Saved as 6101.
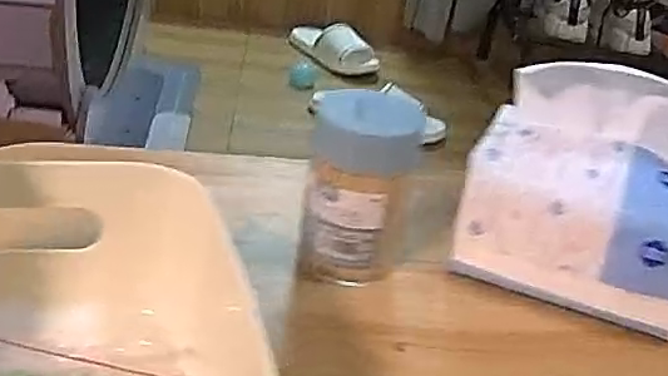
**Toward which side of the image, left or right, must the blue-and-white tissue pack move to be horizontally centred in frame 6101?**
left

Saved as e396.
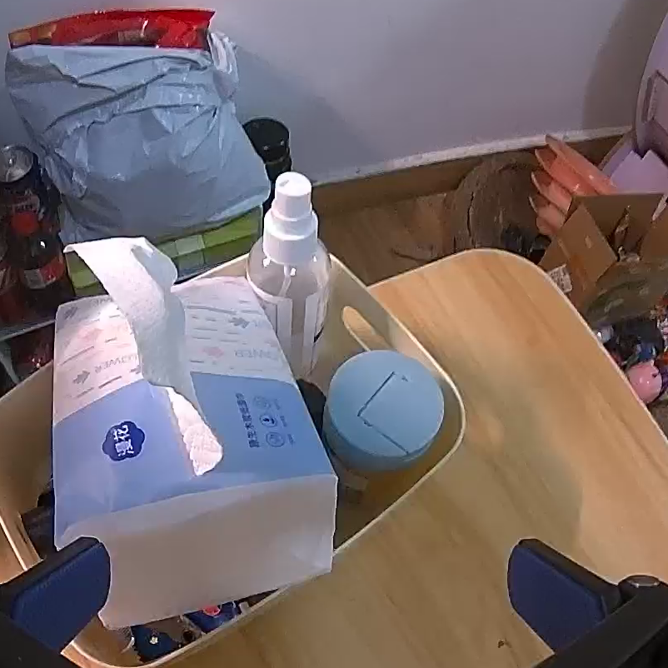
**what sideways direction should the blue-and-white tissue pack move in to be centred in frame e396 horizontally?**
right

